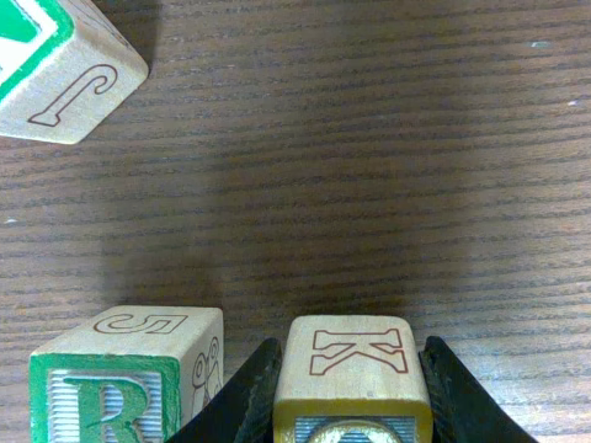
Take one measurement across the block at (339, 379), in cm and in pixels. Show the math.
Actual span ≈ 2.9 cm
Opposite edges: (278, 379), (422, 379)
Span in pixels = 422 − 278 = 144 px
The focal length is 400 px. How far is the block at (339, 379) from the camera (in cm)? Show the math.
Depth = focal length × actual span ÷ span in pixels = 400 × 2.9 ÷ 144 = 8.1 cm
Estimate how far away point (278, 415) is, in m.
0.073
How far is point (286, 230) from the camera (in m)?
0.106
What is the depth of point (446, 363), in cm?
8.2
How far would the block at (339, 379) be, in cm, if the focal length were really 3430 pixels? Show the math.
Depth = focal length × actual span ÷ span in pixels = 3430 × 2.9 ÷ 144 = 69.1 cm
